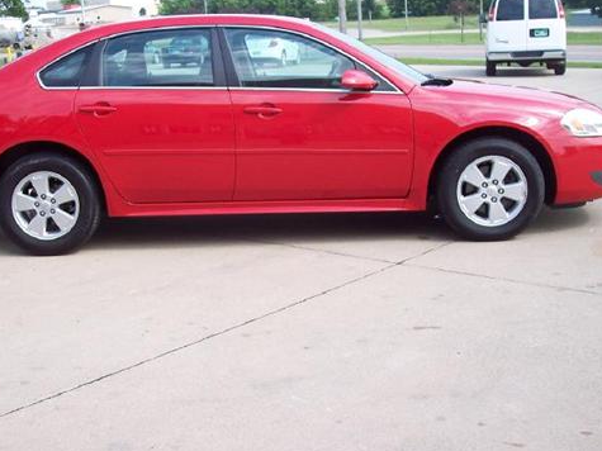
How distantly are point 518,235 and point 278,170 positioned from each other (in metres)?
1.72

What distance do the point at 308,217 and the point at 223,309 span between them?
229 cm

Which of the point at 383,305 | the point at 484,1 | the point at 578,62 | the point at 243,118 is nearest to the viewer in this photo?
the point at 383,305

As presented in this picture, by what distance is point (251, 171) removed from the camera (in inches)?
235

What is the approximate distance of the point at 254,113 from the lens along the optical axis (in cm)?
590

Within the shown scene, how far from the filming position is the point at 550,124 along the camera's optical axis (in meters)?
6.00

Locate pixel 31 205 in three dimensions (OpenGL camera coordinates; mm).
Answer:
(-1839, 133, -6017)

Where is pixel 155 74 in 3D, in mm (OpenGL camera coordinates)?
(-992, 1031, -6022)

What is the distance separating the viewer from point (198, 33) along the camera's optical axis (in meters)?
6.04

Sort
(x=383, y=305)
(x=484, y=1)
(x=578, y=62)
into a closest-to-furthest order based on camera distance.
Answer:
(x=383, y=305) → (x=578, y=62) → (x=484, y=1)

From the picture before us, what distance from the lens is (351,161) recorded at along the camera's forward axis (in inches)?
234

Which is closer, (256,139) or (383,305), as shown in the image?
(383,305)

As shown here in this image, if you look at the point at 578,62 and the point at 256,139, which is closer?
the point at 256,139

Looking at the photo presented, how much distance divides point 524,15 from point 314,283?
1681 cm

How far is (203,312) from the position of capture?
486 centimetres

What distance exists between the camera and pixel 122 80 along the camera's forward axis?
6026mm

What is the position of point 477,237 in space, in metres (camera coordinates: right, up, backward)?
(1.17, -0.08, -6.03)

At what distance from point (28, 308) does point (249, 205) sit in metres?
1.68

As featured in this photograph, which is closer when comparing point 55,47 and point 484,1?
point 55,47

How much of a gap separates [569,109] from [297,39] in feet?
6.27

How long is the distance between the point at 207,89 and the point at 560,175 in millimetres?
2429

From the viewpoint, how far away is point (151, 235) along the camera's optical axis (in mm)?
6672

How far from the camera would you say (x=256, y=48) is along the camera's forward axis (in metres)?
6.05
